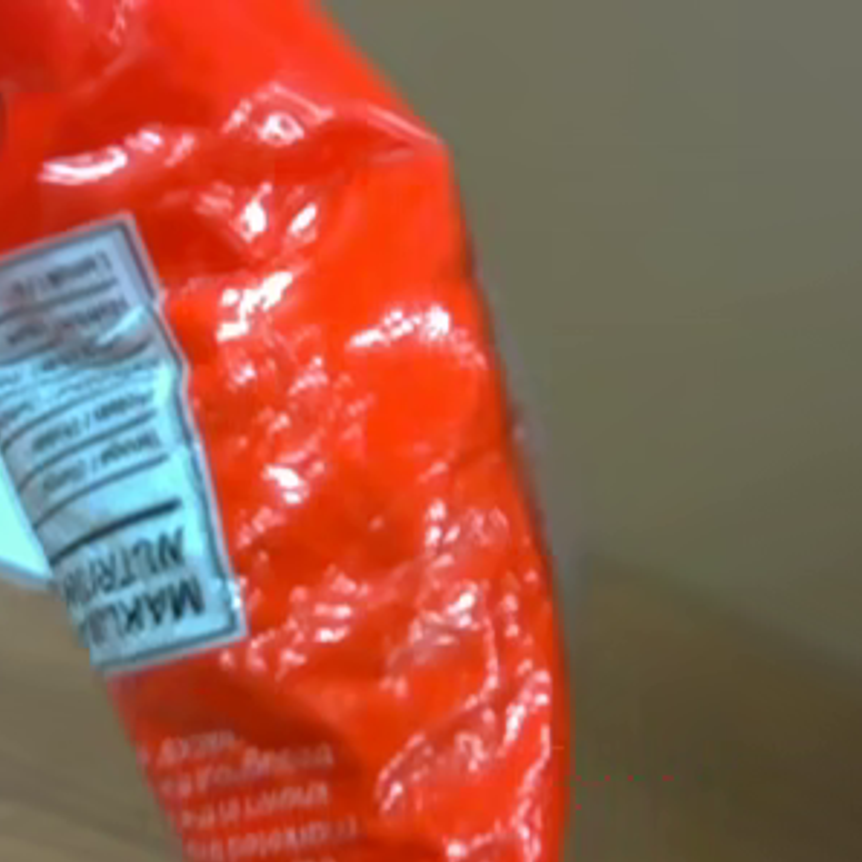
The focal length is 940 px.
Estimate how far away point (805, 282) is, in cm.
39.7
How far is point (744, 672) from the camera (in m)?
0.521
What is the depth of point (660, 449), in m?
0.463
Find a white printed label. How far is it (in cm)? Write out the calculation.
Pixel: (73, 363)
Edges: (35, 247), (172, 659)
Apparent size = √((172 − 35)² + (659 − 247)²) = 434 px
Real size ≈ 2.8 cm
Depth = focal length × real size ÷ apparent size = 940 × 2.8 ÷ 434 = 6.1 cm
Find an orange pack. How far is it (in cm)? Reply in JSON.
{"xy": [235, 365], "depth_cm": 6.0}
